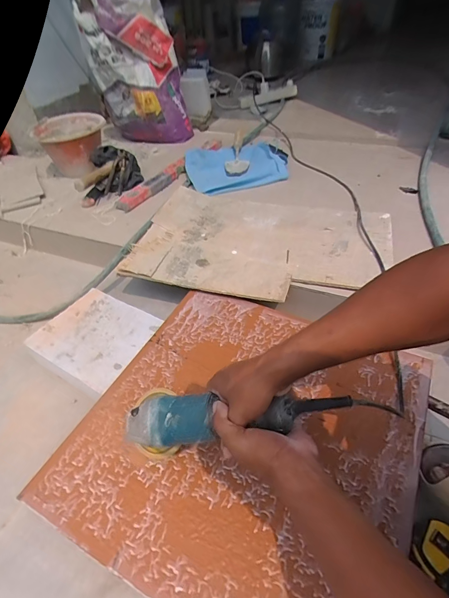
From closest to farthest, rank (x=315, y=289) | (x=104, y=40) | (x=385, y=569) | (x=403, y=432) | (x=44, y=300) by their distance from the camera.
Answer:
1. (x=385, y=569)
2. (x=403, y=432)
3. (x=315, y=289)
4. (x=44, y=300)
5. (x=104, y=40)

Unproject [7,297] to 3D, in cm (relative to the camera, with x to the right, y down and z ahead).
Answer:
(-59.3, -0.3, 93.4)

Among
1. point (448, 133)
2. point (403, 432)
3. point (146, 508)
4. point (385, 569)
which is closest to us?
point (385, 569)

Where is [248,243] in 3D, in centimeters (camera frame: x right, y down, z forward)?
(6.0, -13.9, 85.4)

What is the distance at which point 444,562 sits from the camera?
0.442 meters

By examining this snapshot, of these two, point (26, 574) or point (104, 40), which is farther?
point (104, 40)

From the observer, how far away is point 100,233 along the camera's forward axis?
95.1 cm

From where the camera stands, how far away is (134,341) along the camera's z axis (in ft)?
2.268

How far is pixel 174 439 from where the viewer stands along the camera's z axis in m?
0.437

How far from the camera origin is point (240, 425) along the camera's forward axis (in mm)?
379

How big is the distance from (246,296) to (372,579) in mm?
515

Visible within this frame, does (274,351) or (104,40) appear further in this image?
(104,40)

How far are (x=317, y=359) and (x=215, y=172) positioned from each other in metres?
0.957

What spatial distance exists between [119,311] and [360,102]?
1.521m

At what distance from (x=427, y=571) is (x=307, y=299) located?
0.477 metres

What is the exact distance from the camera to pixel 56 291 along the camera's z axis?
0.920 m

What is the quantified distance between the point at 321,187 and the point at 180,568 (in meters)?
0.989

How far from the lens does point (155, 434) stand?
1.442ft

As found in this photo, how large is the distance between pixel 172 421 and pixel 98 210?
793mm

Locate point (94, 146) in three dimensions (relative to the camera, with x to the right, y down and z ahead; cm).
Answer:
(-43.9, -51.7, 115.1)

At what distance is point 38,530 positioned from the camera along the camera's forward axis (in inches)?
20.70

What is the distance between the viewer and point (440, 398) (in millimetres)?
622

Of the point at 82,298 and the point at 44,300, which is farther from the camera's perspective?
the point at 44,300
